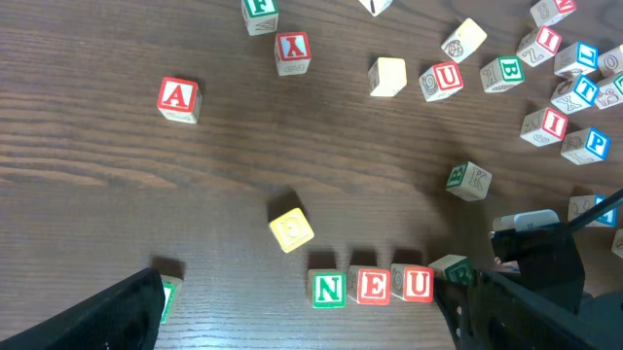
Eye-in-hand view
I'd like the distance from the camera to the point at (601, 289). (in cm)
around 36.5 centimetres
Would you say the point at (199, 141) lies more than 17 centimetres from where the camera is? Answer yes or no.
yes
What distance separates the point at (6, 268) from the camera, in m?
around 0.259 metres
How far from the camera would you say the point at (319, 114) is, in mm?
around 333 millimetres
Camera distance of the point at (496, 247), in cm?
around 23.5 centimetres
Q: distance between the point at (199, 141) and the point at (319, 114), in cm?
around 12.4 centimetres
